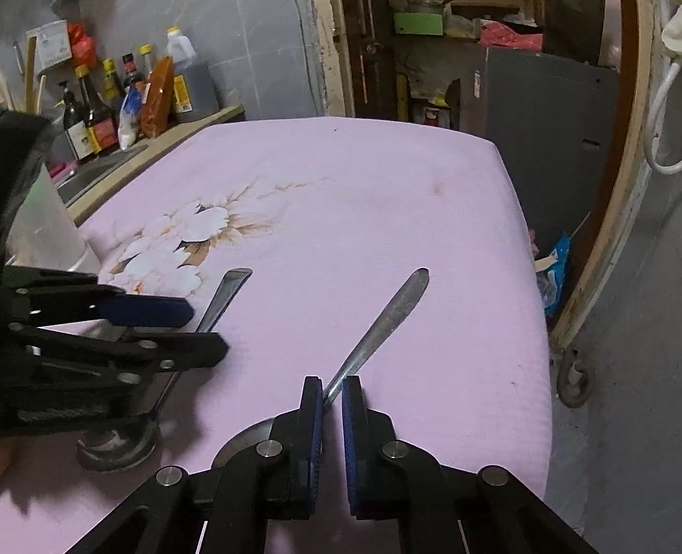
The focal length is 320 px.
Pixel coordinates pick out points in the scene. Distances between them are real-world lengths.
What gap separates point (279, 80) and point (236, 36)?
0.16 metres

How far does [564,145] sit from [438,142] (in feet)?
2.72

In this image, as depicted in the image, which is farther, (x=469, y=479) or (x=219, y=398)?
(x=219, y=398)

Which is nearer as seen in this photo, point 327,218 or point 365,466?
point 365,466

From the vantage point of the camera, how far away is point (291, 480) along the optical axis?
68 millimetres

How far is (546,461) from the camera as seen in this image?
0.331 ft

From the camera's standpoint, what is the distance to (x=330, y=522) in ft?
0.31

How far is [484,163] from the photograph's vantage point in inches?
12.03

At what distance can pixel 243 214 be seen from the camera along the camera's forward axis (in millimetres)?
263

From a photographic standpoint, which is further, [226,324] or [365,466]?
[226,324]

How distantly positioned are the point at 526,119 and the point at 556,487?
3.531ft

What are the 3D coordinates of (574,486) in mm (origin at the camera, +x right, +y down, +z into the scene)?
(657, 554, 568)

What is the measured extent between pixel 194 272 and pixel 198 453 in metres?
0.13

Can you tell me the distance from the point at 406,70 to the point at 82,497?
2053 mm

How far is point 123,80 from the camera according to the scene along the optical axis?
2.099 feet

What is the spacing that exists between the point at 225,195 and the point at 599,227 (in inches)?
35.16

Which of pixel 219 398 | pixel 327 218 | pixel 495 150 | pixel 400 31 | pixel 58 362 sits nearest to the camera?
pixel 58 362

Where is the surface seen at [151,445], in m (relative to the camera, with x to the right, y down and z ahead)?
(-0.089, 0.077, 0.116)

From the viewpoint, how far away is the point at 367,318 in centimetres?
16.6

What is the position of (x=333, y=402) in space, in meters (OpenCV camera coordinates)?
(-0.003, 0.053, 0.131)

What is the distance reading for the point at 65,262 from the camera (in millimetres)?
204

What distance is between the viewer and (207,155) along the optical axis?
1.283 ft

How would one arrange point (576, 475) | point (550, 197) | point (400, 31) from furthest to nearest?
point (400, 31) > point (550, 197) > point (576, 475)
